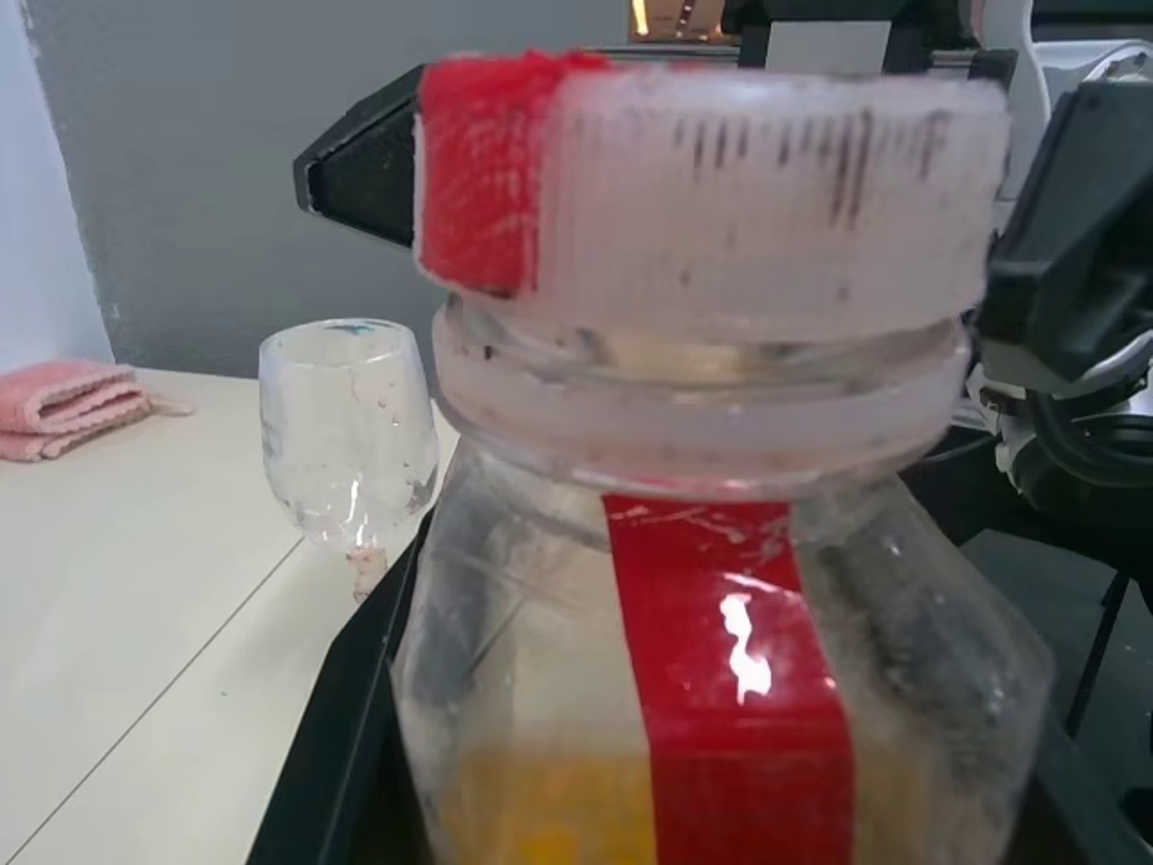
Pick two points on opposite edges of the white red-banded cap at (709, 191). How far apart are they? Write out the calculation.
Actual span ≈ 2.2 cm
Opposite edges: (700, 338), (717, 70)
Apparent span = √((717 − 700)² + (338 − 70)²) = 269 px
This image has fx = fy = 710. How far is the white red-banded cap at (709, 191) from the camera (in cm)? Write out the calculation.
Depth = focal length × actual span ÷ apparent span = 710 × 2.2 ÷ 269 = 5.8 cm
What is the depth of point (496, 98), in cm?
6.1
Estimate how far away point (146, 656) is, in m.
0.353
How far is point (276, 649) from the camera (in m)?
0.363
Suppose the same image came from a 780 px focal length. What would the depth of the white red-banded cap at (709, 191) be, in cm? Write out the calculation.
Depth = focal length × actual span ÷ apparent span = 780 × 2.2 ÷ 269 = 6.4 cm
